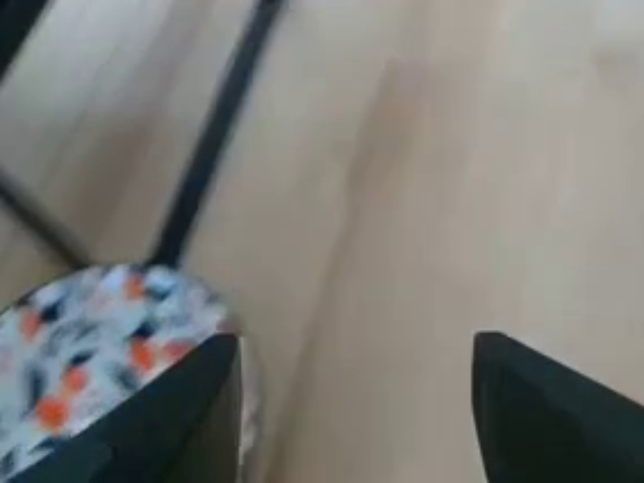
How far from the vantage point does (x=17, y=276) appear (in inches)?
13.41

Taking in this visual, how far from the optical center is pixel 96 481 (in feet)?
0.21

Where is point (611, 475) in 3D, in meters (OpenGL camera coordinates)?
(0.027, -0.022, -0.070)

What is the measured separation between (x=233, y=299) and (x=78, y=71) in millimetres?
188

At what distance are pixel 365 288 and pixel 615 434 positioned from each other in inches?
8.56

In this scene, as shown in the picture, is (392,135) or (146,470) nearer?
(146,470)

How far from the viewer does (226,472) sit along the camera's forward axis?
9.2cm

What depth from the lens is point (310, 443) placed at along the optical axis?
264mm

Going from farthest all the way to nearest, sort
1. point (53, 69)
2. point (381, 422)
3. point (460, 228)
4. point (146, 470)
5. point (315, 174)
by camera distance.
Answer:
point (53, 69) > point (315, 174) > point (460, 228) > point (381, 422) > point (146, 470)

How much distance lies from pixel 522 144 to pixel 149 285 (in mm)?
163

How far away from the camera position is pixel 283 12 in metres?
0.39

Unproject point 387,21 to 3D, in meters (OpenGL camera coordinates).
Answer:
(0.032, 0.109, -0.368)

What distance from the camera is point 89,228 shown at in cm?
34.4

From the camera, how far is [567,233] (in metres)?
0.28

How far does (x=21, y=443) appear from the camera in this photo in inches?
10.41

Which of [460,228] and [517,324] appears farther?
[460,228]

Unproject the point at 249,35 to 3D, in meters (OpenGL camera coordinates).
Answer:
(-0.039, 0.109, -0.388)

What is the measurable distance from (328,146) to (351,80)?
0.130 feet

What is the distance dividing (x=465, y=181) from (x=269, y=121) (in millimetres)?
101

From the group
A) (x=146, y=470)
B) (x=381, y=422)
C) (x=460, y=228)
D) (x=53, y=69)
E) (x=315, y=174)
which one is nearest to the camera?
(x=146, y=470)

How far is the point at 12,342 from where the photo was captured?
0.26 m

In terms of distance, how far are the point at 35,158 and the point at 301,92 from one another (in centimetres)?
14.5

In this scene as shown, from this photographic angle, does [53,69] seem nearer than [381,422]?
No
